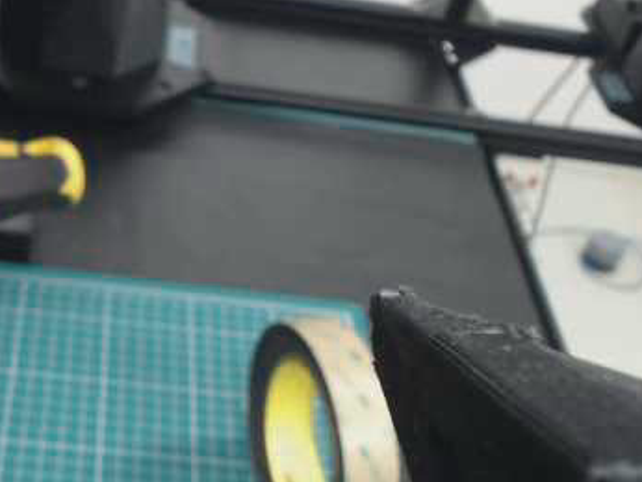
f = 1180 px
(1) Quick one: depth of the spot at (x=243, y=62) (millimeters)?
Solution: roughly 961 millimeters
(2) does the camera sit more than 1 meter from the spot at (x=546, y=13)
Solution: yes
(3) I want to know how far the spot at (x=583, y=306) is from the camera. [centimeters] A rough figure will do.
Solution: roughly 208 centimeters
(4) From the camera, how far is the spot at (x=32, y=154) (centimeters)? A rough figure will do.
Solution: roughly 47 centimeters
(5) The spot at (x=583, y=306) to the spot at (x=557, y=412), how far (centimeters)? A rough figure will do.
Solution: roughly 202 centimeters
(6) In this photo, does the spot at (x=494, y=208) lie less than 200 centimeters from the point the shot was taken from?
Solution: yes
